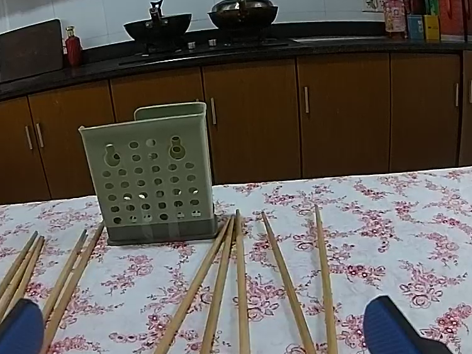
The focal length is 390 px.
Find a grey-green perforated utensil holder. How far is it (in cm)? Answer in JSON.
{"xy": [148, 164], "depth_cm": 40.3}
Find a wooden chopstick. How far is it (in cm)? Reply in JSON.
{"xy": [166, 340], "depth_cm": 28.9}
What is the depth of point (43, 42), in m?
1.911
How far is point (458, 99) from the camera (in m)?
1.463
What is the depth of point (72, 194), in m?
1.705
